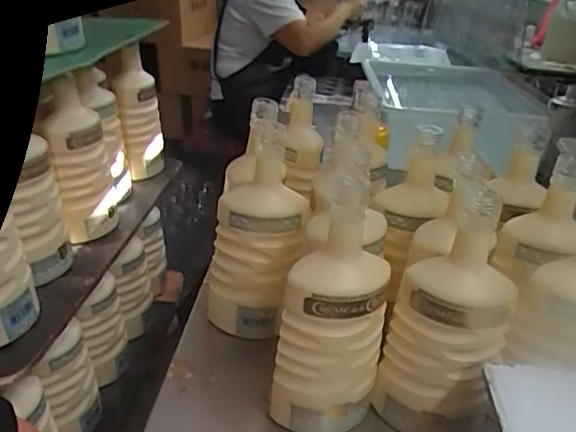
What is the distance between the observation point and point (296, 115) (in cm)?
69.2

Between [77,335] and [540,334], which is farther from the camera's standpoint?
[77,335]

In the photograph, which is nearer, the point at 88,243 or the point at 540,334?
the point at 540,334

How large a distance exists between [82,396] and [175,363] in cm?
26.5

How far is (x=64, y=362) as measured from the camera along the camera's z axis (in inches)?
26.77

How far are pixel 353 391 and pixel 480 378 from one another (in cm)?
11.7

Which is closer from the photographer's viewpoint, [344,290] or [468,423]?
[344,290]

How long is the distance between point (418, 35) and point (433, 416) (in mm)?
982

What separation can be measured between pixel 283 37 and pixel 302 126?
2.023ft

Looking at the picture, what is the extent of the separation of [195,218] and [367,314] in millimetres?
1115

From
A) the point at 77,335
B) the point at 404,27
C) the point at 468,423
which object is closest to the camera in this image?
the point at 468,423

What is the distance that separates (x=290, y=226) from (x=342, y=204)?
12.5 cm

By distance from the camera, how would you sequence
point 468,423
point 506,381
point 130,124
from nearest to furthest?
point 506,381 < point 468,423 < point 130,124

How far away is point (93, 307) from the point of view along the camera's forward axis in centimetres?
78.3

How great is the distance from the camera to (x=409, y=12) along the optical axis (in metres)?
1.21

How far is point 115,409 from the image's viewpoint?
83.7cm

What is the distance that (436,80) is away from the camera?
1.20 m

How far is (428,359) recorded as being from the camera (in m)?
0.49

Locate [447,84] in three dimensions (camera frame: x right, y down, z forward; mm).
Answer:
(357, -295, 1193)

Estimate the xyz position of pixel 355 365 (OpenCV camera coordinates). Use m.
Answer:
(0.063, 0.139, 0.493)

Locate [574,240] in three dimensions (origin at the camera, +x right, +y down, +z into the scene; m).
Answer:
(0.286, 0.024, 0.531)

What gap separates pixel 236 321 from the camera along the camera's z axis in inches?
24.26

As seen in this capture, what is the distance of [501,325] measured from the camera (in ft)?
1.54
